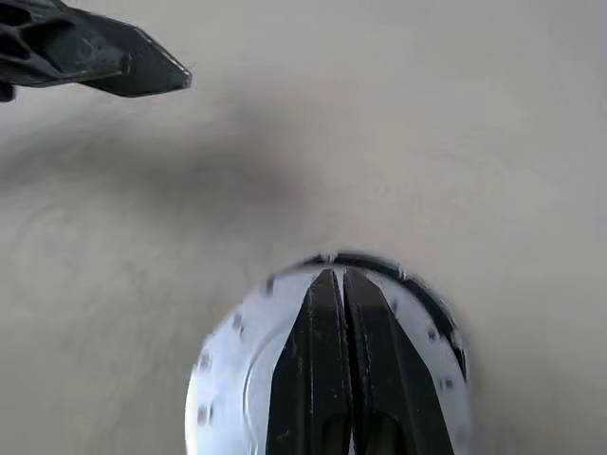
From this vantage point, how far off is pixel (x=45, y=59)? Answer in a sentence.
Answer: The depth of pixel (x=45, y=59) is 12.3 centimetres.
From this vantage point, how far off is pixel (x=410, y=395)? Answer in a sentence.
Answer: The depth of pixel (x=410, y=395) is 6.2 centimetres.
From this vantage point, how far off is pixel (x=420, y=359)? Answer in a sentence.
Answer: The depth of pixel (x=420, y=359) is 6.8 centimetres.
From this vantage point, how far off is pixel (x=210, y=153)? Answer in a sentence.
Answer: The depth of pixel (x=210, y=153) is 23.0 centimetres.
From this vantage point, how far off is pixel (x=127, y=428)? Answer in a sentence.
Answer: The depth of pixel (x=127, y=428) is 14.0 centimetres.
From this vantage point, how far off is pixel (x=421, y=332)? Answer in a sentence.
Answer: The depth of pixel (x=421, y=332) is 11.2 centimetres.
